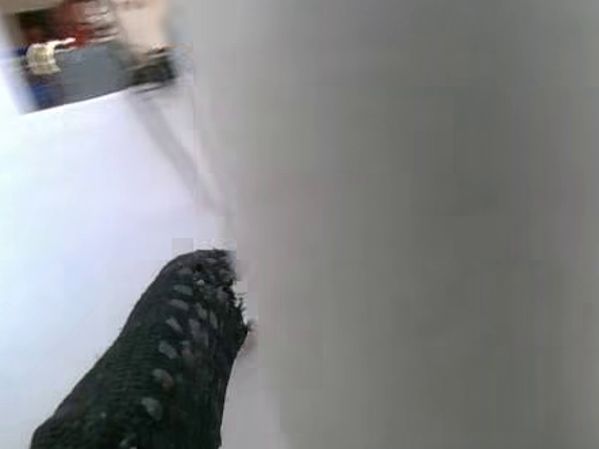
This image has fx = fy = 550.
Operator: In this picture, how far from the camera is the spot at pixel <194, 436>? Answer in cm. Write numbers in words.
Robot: six centimetres
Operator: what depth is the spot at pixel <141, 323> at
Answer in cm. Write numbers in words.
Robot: seven centimetres
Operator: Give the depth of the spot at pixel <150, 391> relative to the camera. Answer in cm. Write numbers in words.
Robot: six centimetres
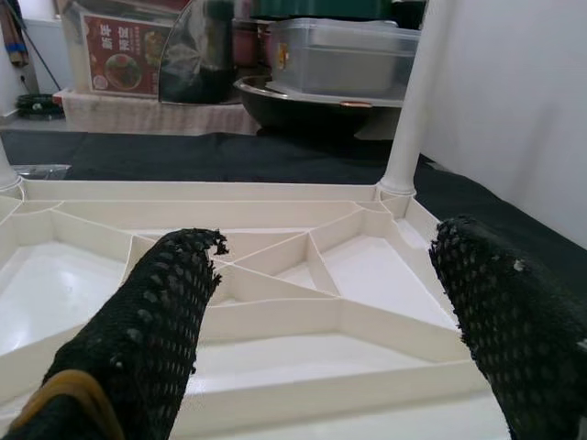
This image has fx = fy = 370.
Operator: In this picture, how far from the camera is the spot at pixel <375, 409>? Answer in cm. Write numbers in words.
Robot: nineteen centimetres
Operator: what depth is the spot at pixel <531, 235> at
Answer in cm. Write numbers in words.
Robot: forty-seven centimetres
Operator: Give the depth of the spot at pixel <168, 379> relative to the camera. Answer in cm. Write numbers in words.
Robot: seven centimetres
